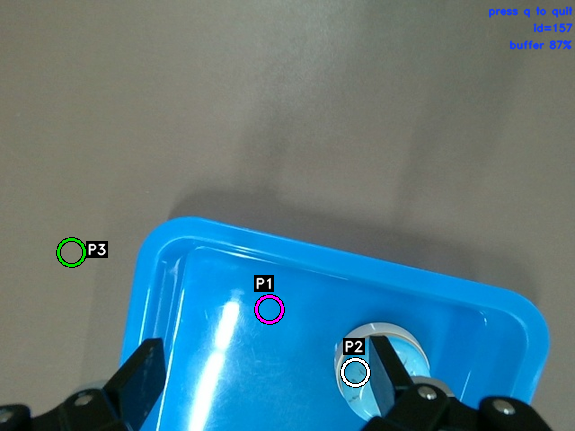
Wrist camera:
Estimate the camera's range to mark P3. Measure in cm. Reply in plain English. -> Mark P3 appears at a camera distance of 25.4cm.
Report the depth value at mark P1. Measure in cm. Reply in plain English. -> The distance between the lens and mark P1 is 24.9cm.
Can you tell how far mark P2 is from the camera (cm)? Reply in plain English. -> The picture puts mark P2 at a depth of 21.9cm.
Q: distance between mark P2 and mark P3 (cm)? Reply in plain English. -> Going straight from mark P2 to mark P3 covers 21.7cm.
